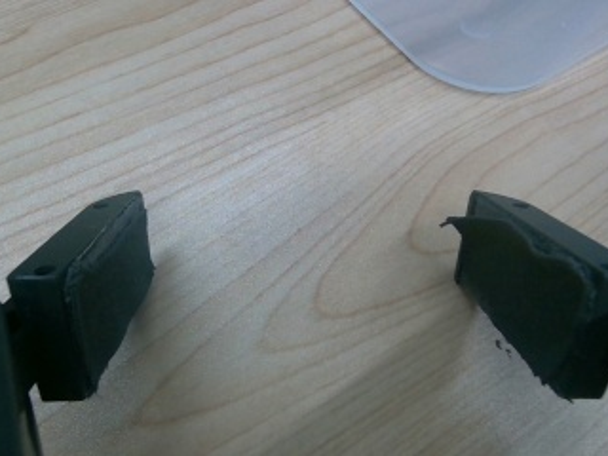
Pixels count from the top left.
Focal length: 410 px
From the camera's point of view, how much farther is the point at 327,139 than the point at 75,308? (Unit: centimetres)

approximately 6.2cm

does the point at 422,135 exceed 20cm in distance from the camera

no

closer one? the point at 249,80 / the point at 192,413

the point at 192,413

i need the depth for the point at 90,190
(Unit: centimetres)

approximately 11.0cm

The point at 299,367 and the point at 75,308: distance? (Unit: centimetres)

approximately 5.2cm

